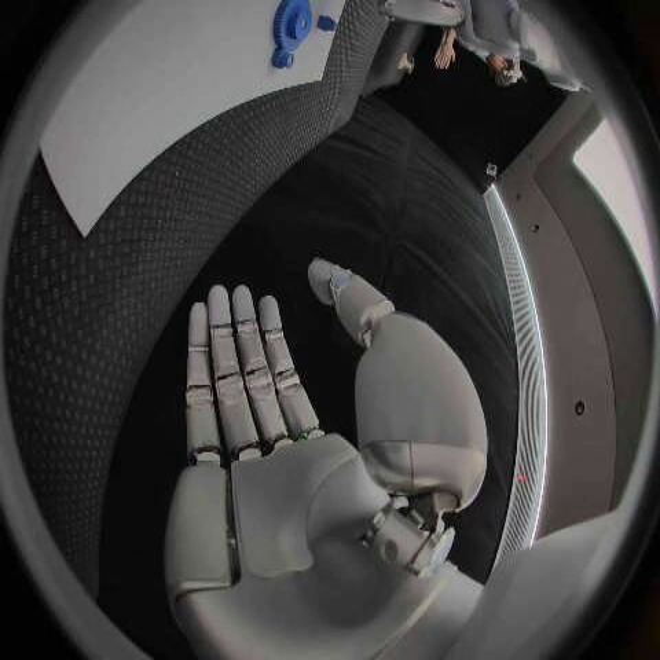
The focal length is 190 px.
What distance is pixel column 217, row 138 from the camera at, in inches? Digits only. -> 5.3
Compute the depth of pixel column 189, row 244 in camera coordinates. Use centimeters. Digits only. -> 17.4
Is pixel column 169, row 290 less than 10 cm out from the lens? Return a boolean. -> false
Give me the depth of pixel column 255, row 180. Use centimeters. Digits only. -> 24.5
